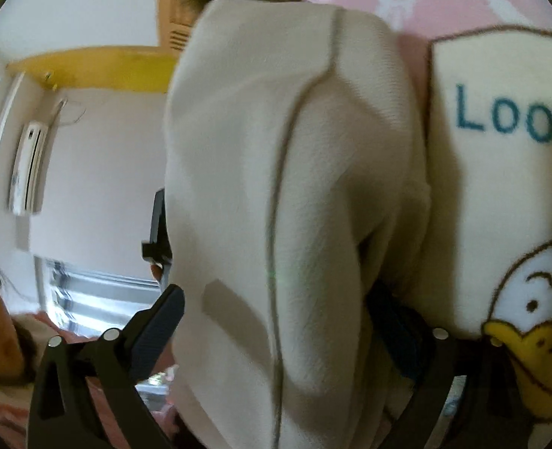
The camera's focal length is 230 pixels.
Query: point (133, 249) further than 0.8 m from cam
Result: yes
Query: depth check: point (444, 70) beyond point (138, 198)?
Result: no
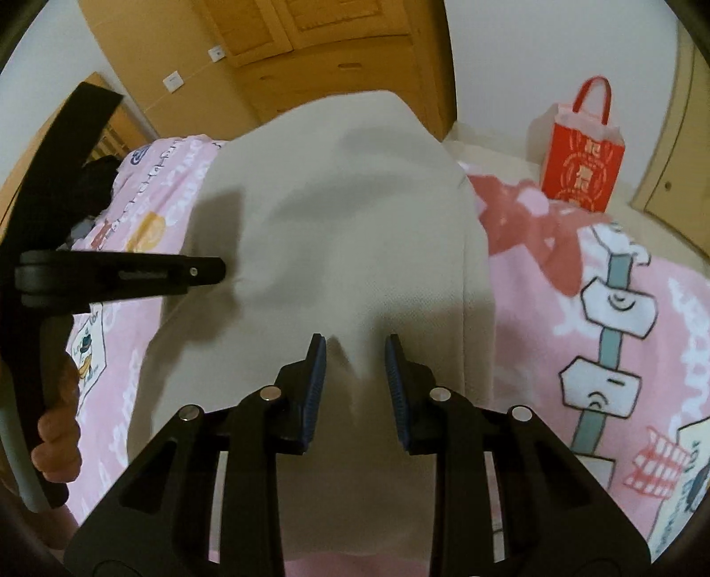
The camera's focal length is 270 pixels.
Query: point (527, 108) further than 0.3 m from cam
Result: yes
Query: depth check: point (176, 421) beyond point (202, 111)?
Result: no
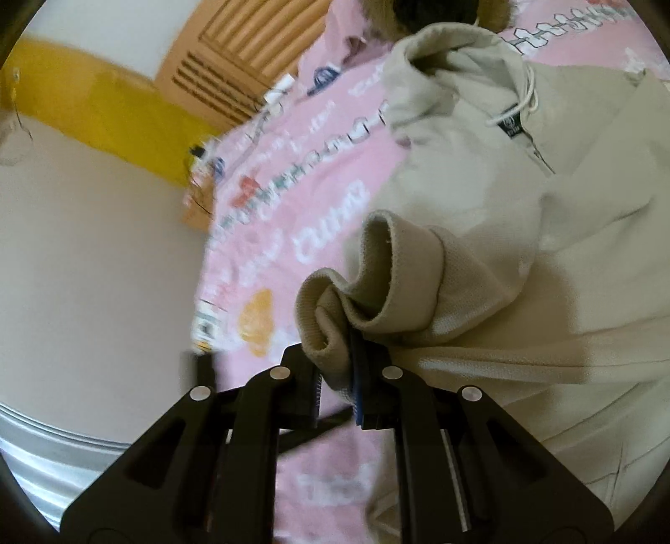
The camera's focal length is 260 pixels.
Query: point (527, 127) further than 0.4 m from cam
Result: no
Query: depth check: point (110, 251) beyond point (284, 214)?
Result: yes
